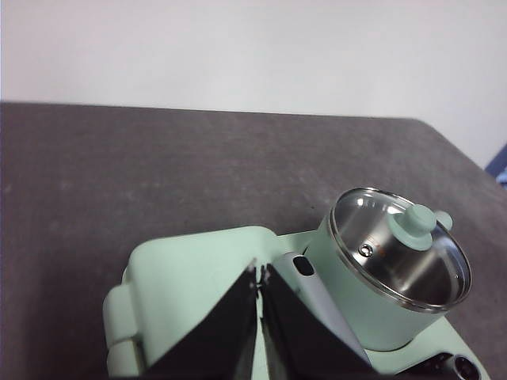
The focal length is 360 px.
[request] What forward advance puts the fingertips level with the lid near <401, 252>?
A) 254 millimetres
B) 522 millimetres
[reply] A)
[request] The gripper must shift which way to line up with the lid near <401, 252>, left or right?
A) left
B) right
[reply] B)
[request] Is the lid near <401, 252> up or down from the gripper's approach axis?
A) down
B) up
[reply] A)
